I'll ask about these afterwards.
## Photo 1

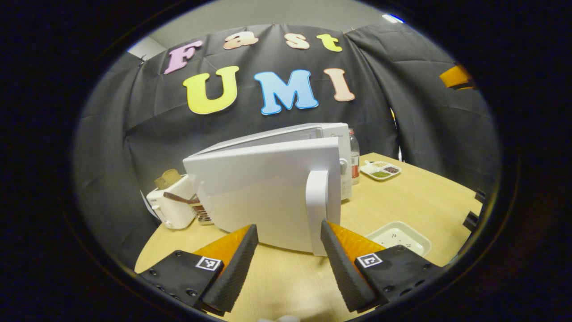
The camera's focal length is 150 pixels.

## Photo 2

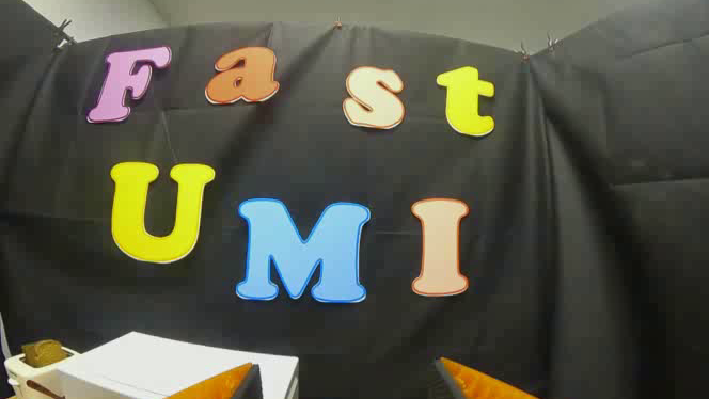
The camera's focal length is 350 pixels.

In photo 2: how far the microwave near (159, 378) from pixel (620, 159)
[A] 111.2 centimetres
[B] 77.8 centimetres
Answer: [A]
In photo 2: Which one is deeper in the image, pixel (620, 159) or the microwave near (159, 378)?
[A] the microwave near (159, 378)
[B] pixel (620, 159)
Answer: [B]
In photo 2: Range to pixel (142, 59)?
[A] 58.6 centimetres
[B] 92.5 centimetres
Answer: [B]
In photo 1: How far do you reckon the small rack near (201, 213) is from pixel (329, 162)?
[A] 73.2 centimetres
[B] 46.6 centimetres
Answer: [B]
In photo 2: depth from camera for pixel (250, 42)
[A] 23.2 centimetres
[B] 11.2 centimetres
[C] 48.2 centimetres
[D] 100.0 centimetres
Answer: [D]
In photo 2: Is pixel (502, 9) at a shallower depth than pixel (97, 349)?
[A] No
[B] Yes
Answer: [A]
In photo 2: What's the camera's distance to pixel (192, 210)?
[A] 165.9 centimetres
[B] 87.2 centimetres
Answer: [B]
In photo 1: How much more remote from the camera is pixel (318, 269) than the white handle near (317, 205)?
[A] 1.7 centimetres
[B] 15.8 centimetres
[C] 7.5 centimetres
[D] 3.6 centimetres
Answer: [C]
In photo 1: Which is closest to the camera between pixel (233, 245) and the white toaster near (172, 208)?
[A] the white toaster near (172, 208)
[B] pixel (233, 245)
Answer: [B]
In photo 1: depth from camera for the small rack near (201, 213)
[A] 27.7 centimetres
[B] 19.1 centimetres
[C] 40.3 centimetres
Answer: [C]
